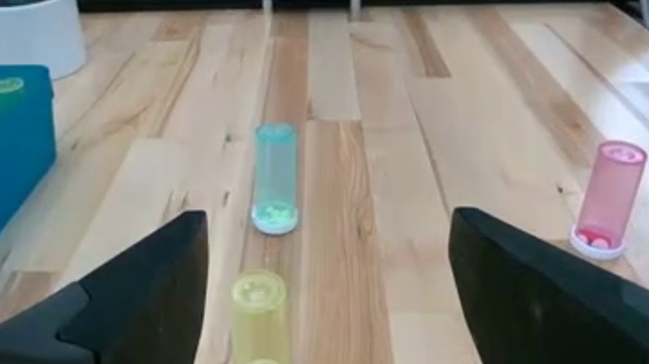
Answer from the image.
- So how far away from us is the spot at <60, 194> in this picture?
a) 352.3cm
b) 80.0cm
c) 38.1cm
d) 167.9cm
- c
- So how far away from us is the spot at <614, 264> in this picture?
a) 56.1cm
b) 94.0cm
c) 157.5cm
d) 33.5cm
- d
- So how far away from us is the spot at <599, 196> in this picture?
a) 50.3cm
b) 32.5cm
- b
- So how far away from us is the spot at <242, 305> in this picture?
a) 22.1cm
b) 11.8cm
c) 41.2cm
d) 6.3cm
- a
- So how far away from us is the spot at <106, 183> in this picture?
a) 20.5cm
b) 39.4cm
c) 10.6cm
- b
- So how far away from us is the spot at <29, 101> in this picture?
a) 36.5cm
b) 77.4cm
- a
